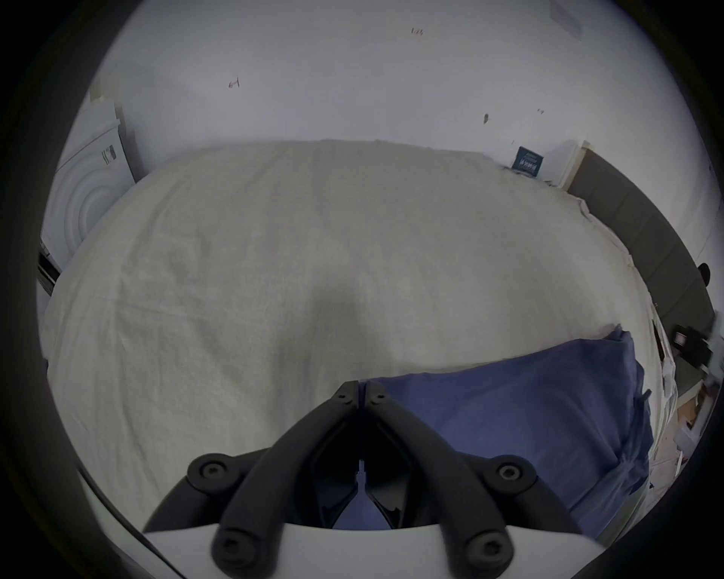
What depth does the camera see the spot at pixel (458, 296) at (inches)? 9.3 in.
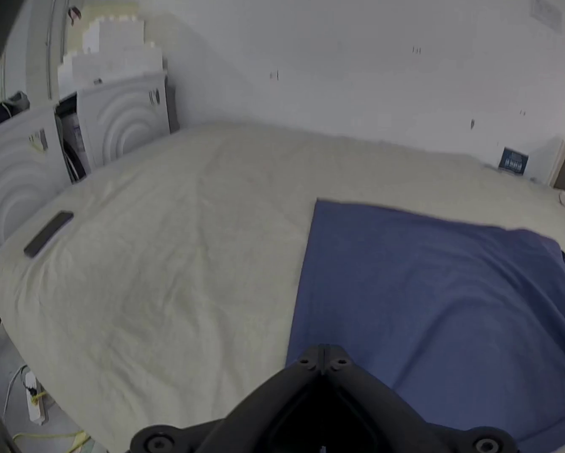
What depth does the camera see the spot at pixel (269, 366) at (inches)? 8.7 in.
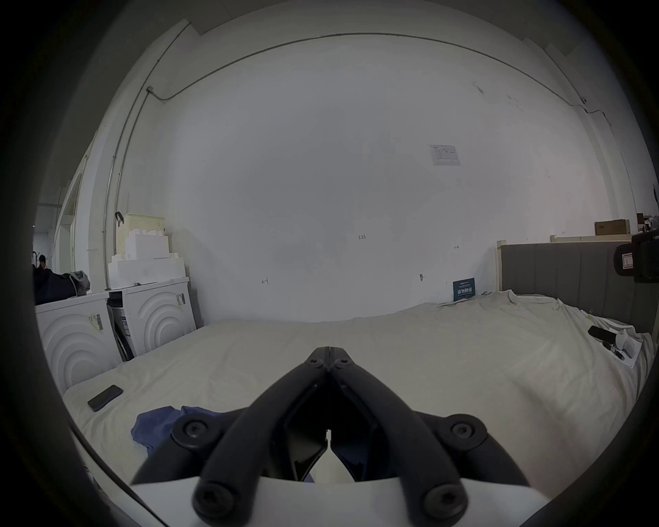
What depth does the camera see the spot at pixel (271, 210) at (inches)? 47.1 in.
